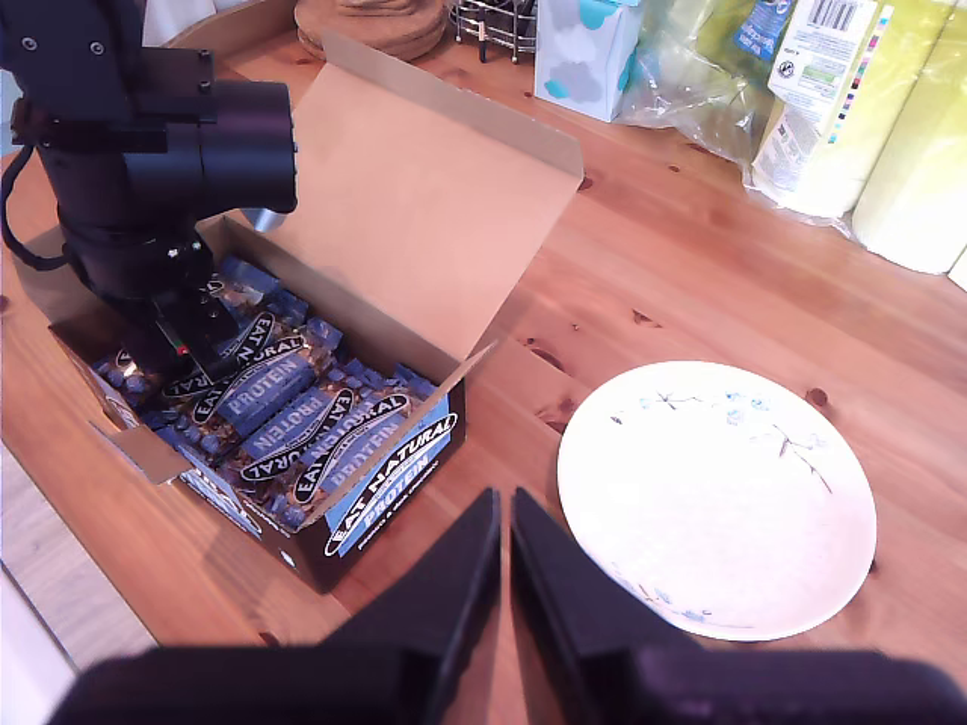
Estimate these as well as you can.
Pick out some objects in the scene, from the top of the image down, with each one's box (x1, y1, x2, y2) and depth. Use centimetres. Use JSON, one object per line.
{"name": "blue white tissue box", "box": [535, 0, 645, 121], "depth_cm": 71.7}
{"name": "open cardboard box", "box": [18, 36, 583, 591], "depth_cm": 45.5}
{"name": "white floral plate", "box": [558, 361, 876, 640], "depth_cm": 45.2}

